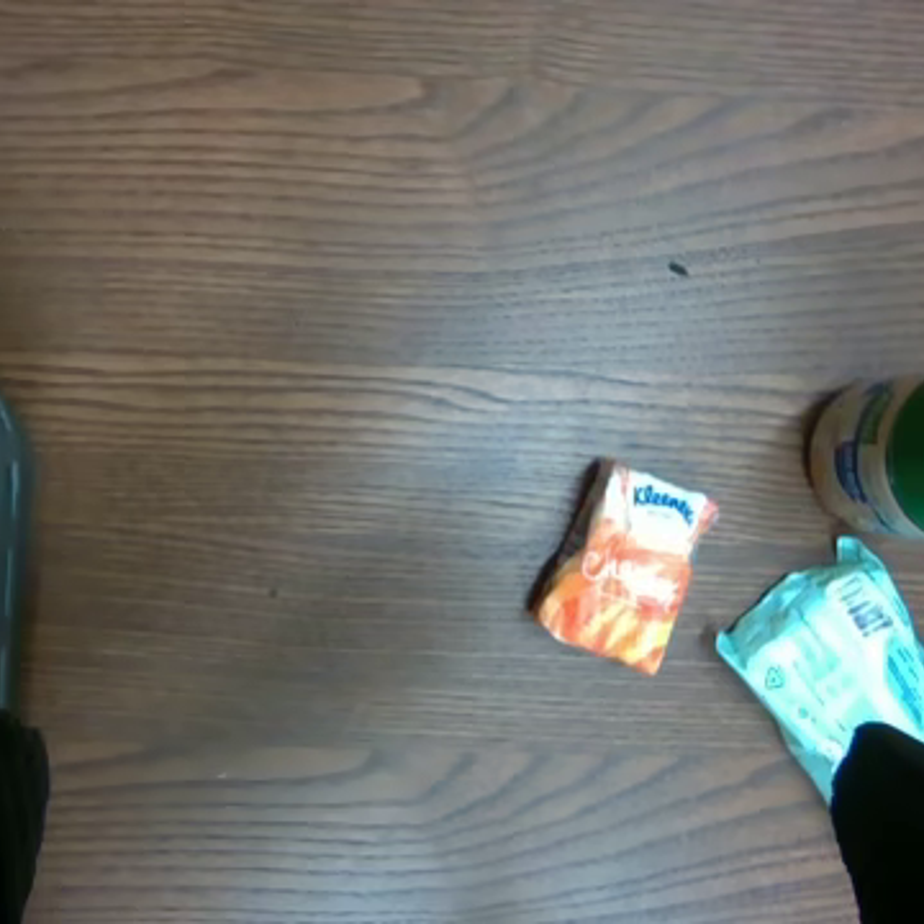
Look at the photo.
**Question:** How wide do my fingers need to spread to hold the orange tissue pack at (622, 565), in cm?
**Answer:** That'd be about 5.0cm.

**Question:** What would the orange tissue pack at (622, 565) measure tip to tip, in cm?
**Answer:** I'd guess 7.2cm.

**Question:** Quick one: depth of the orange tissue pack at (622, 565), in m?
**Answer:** I'd say 0.326m.

